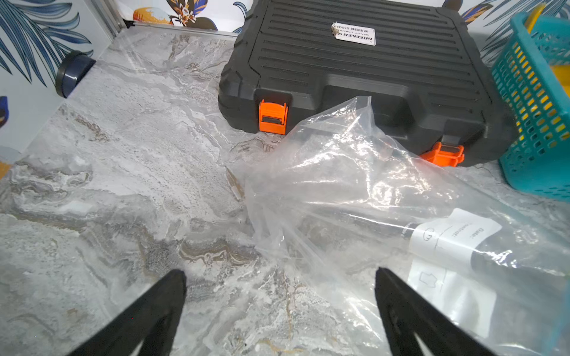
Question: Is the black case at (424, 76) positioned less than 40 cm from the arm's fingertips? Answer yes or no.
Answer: Yes

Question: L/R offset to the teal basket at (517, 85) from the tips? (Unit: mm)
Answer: Right by 335 mm

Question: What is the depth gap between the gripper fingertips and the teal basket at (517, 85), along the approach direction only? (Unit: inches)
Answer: 9.3 in

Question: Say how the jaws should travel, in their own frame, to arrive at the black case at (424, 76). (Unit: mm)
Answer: Right by 191 mm / up by 71 mm / forward by 225 mm

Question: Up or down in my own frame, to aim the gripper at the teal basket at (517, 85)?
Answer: Up

